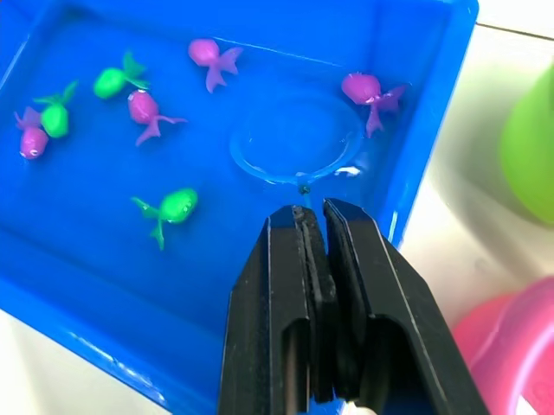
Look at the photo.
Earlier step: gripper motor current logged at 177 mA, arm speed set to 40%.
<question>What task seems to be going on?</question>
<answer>Picking up small toy fish</answer>
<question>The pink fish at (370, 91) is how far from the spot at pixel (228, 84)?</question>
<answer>Just about 8.7 cm.</answer>
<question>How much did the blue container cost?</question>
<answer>Can't tell from the photo</answer>
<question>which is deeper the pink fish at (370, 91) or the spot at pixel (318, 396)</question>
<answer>The more distant is the pink fish at (370, 91).</answer>
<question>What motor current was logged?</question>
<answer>177 mA</answer>
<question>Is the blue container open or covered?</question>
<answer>Open</answer>
